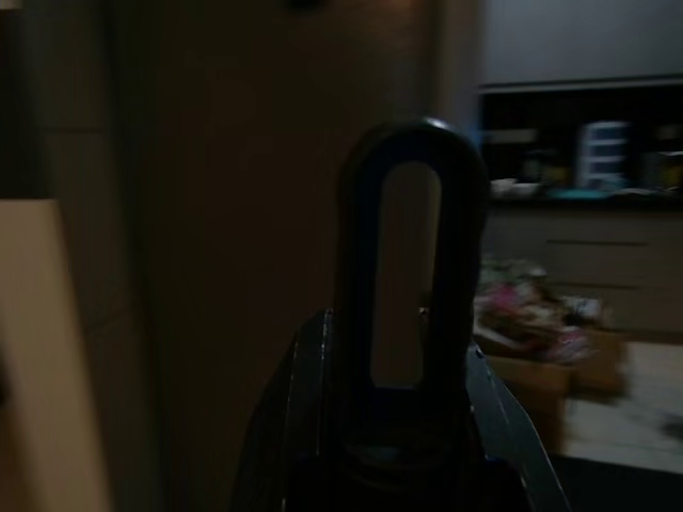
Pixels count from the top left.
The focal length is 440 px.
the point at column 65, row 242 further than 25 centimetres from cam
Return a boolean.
true
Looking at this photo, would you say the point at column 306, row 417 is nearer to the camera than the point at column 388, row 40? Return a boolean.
true
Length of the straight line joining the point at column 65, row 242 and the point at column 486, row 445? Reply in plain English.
The distance from the point at column 65, row 242 to the point at column 486, row 445 is 63.1 centimetres.
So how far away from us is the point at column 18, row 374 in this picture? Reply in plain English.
The camera is separated from the point at column 18, row 374 by 62.2 centimetres.
